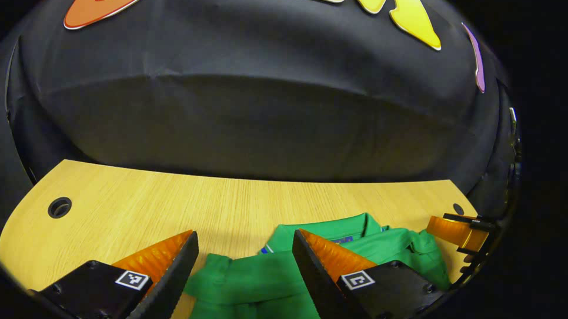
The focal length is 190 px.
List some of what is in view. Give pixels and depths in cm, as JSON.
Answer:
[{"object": "green shirt", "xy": [261, 299], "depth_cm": 12.2}]

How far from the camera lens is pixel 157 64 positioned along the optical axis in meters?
0.17

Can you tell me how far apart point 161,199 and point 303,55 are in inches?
11.11

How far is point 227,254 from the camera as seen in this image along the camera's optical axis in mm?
164

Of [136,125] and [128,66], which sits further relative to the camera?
[136,125]

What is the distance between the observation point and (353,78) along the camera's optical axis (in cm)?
22.6

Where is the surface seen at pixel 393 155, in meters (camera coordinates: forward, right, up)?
(0.323, 0.216, 0.009)

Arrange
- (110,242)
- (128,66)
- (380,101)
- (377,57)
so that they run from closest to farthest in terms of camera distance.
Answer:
1. (110,242)
2. (128,66)
3. (377,57)
4. (380,101)

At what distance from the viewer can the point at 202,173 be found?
11.15 inches

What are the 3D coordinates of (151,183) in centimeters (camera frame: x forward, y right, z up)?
(22.6, -19.4, -4.1)

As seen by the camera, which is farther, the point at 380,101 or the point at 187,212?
the point at 380,101

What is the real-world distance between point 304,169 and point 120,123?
0.31 m

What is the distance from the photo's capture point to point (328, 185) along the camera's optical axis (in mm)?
312

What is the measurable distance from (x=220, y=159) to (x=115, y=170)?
196 millimetres

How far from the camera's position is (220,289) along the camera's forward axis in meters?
0.12

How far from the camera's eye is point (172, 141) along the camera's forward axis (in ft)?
0.79

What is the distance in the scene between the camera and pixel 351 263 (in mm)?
92

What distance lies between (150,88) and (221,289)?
0.28 meters
